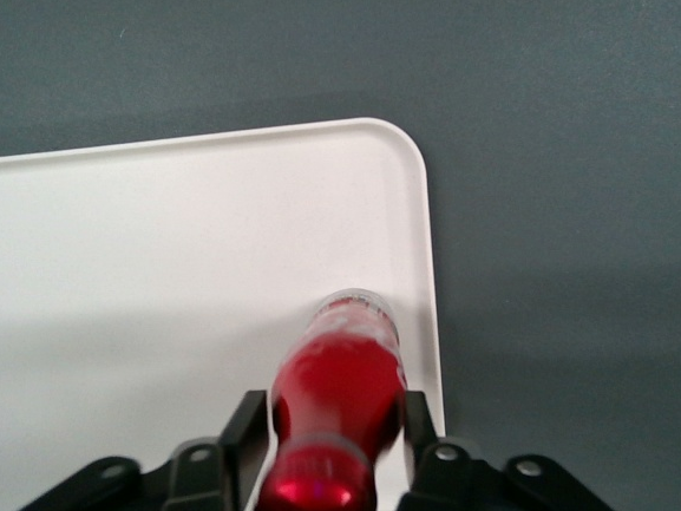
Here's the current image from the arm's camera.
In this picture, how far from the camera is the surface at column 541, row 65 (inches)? 10.0 in
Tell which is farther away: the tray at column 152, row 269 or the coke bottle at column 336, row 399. the tray
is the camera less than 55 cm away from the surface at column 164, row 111 yes
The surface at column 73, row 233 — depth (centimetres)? 28.3 cm
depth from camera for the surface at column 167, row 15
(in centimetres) 26.4 cm
